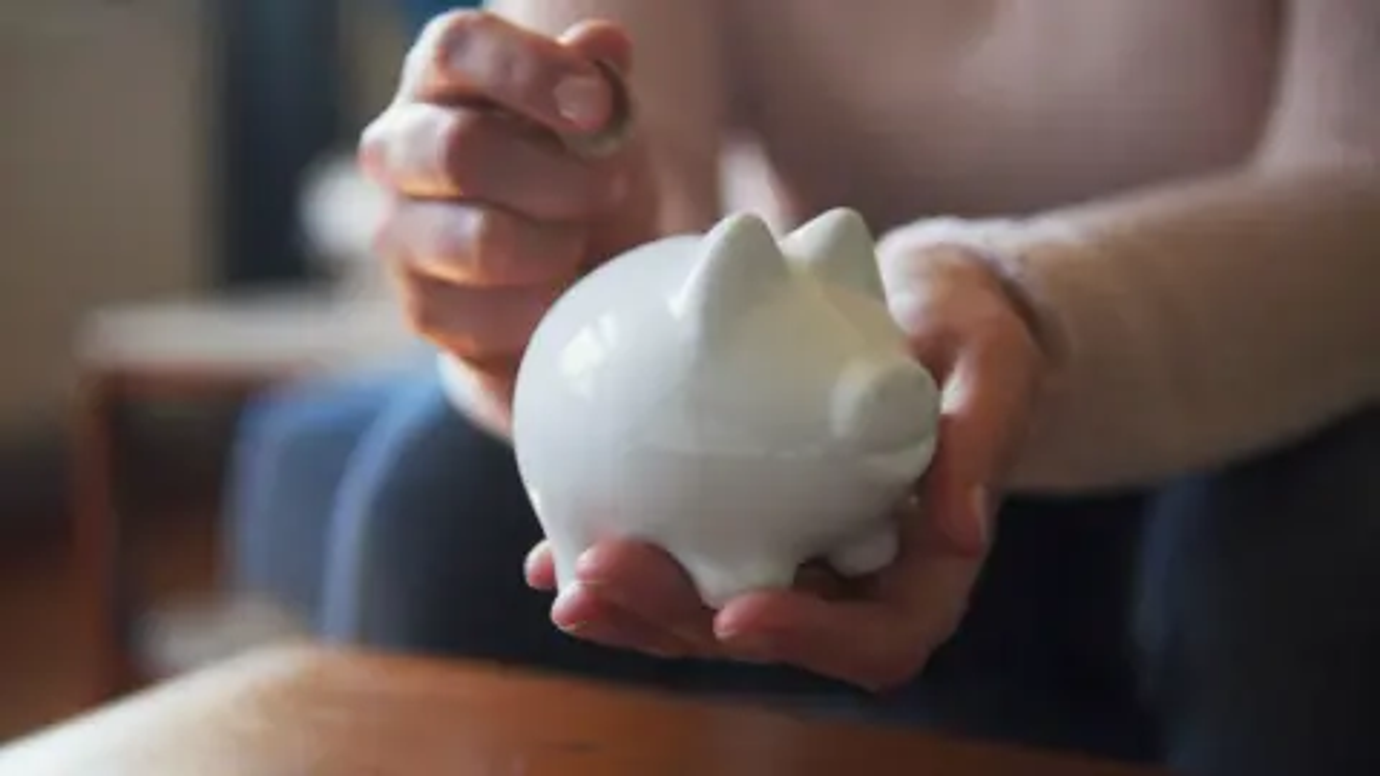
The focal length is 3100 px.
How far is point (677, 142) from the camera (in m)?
1.07
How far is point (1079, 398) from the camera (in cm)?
95.9
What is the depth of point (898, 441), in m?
0.76
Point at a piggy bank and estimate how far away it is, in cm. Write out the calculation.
Location: (728, 406)
Edge pixels: (513, 432), (932, 380)
Span in pixels = sqrt((932 - 513)^2 + (432 - 380)^2) = 422 px
Actual span ≈ 10.5 cm
Distance from the camera = focal length * actual span / span in pixels = 3100 * 10.5 / 422 = 77.1 cm
